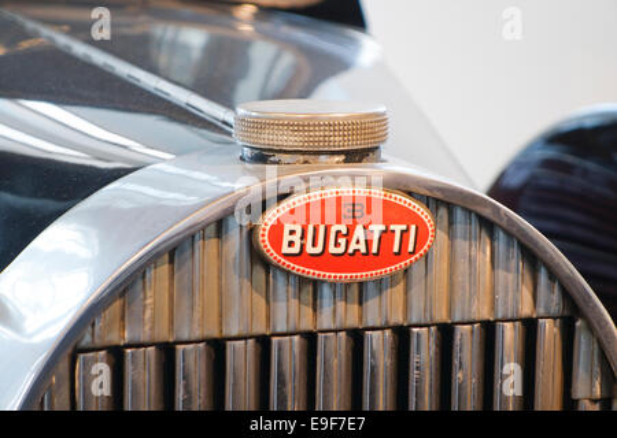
How far does the vertical grille slat at pixel 431,274 extend at its longest? Roughly is fine. Answer in a sentence.

A ruler laid along the vertical grille slat at pixel 431,274 would read about 0.06 m.

Figure out the length of the chrome radiator cap. Roughly is fine. Answer in a sentence.

The physical length of the chrome radiator cap comes to roughly 0.08 m.

Figure out the length of the red oval badge. Roughly is fine. Answer in a sentence.

End to end, the red oval badge spans about 0.09 m.

I want to know how far the red oval badge is from the camera. Roughly is fine. Answer in a sentence.

The estimated depth of the red oval badge from the camera is 0.75 m.

